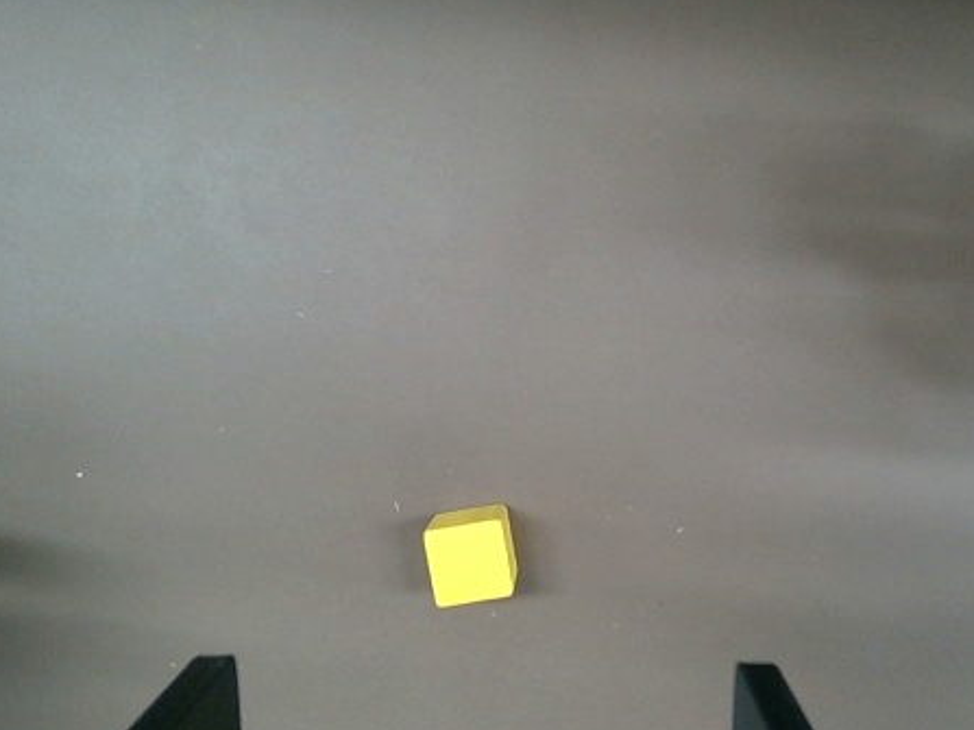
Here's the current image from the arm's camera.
Is the yellow block to the gripper's left or to its right?
Answer: Left.
how far is the yellow block in front of gripper along the direction its pointing
Answer: Approx. 34.6 centimetres.
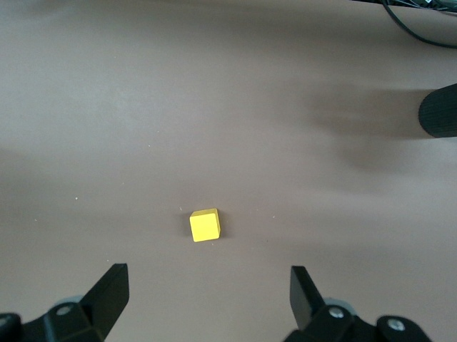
Is the yellow block to the gripper's left or to its right?
Answer: Left.
how far is the yellow block in front of gripper along the direction its pointing
Answer: Approx. 34.5 centimetres.
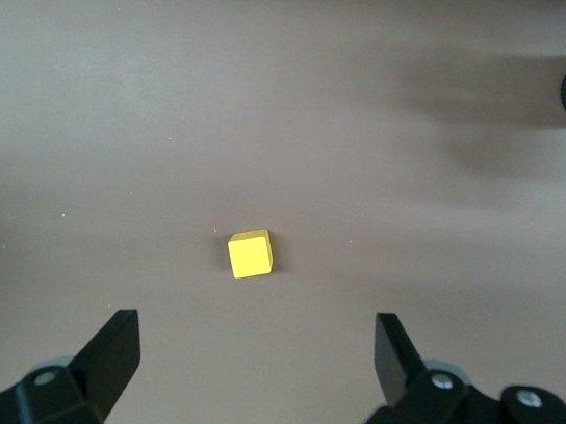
Is the yellow block to the gripper's left or to its right?
Answer: Left.
how far is the yellow block in front of gripper along the direction its pointing
Answer: Approx. 34.6 centimetres.
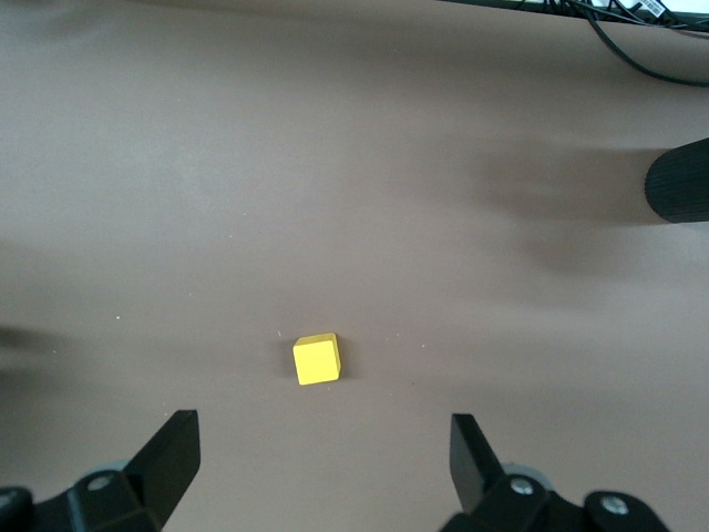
Is the yellow block to the gripper's left or to its right?
Answer: Left.
how far is the yellow block in front of gripper along the direction its pointing
Answer: Approx. 34.6 centimetres.
